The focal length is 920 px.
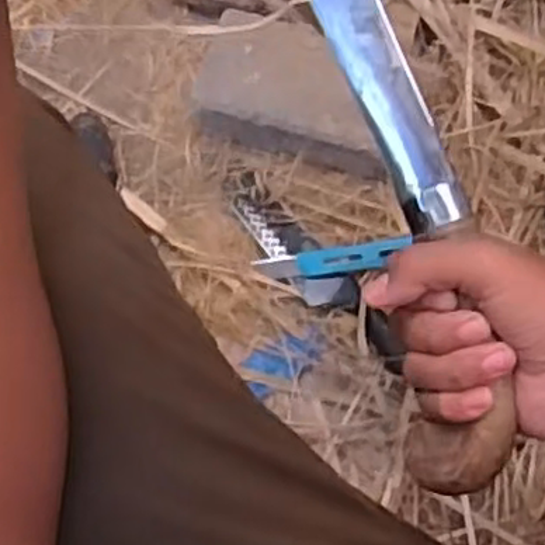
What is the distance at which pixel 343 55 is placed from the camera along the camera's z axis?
46.3cm

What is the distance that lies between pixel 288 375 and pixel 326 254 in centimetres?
10.8

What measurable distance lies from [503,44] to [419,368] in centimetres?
49.9

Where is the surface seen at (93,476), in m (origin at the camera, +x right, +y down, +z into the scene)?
(-0.068, 0.079, 0.369)

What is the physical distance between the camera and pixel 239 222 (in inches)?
32.89

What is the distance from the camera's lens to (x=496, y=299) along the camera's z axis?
391 millimetres

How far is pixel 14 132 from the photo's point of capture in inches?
11.36

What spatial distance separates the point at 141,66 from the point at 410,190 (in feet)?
1.703

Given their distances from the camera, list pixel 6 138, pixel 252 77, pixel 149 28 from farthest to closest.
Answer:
1. pixel 149 28
2. pixel 252 77
3. pixel 6 138

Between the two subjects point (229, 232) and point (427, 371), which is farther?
point (229, 232)

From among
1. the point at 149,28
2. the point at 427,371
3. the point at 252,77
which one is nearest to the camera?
the point at 427,371

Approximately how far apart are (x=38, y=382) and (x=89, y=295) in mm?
57

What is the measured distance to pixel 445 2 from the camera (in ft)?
2.715

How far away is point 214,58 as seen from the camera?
0.829 meters

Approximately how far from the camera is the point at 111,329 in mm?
373

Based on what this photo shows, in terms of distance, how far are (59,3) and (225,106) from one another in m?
0.221

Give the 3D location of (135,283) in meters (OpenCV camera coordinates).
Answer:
(-0.054, 0.004, 0.380)

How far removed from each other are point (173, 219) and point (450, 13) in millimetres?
312

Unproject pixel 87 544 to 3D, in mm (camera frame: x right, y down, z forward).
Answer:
(-70, 104, 366)

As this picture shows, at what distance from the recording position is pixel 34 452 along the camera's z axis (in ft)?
1.054

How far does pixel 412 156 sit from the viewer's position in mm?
442

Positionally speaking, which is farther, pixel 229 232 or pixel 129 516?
pixel 229 232

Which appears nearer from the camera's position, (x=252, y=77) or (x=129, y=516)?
(x=129, y=516)
